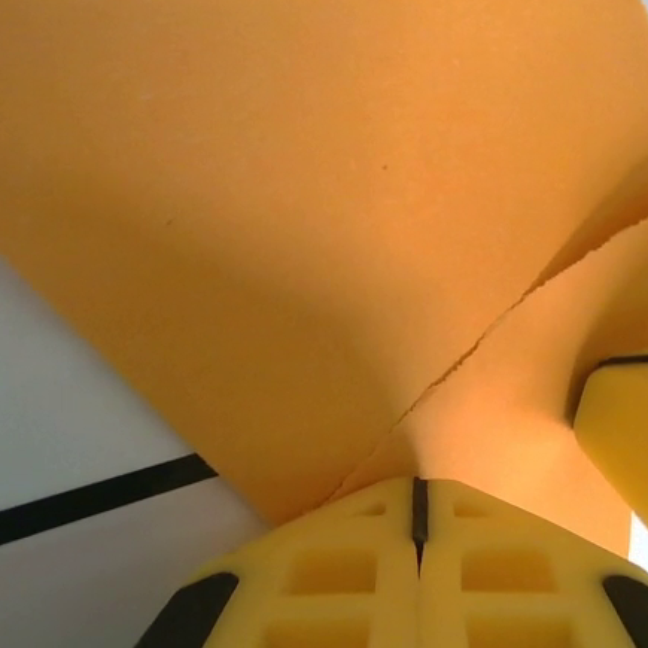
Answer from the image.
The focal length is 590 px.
How far away is the orange sheet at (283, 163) from the hand's fingertips, in cm? Leave out the unit. 5.7
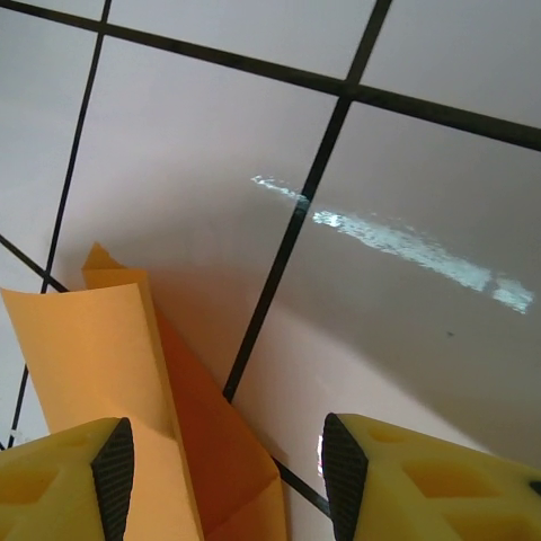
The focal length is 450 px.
How far away is the orange paper sheet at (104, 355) from the hand's fingertips, in cm? Leave out the unit. 3.9
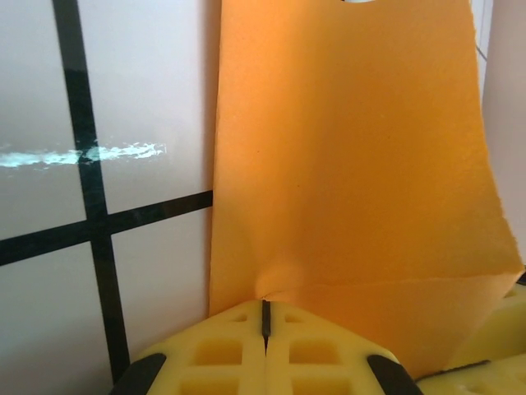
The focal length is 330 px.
How far away is the orange paper sheet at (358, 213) from the hand's fingertips, in cm? Leave out the unit. 4.2
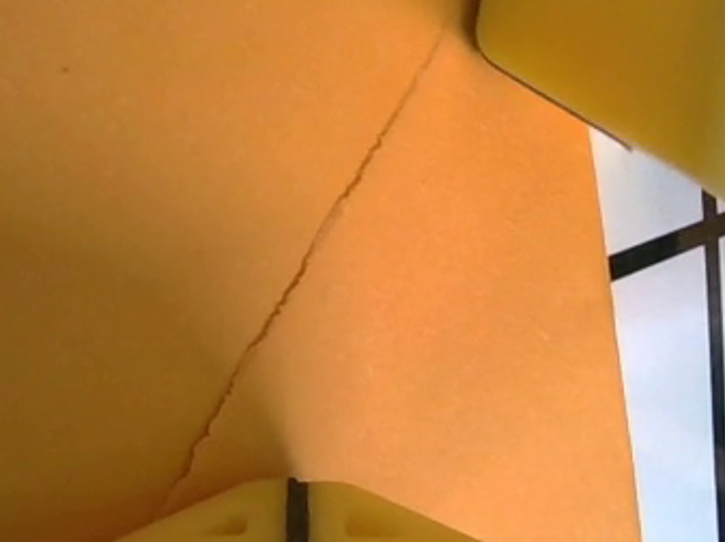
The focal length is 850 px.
How far away is the orange sheet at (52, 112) from the hand's fingertips, in cm? Leave out the unit. 5.2
